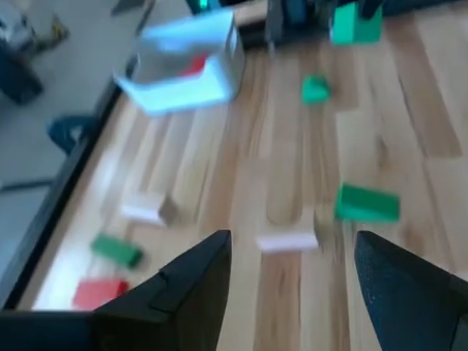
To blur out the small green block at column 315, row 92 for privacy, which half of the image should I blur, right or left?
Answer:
Right.
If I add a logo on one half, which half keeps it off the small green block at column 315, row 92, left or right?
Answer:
Left.
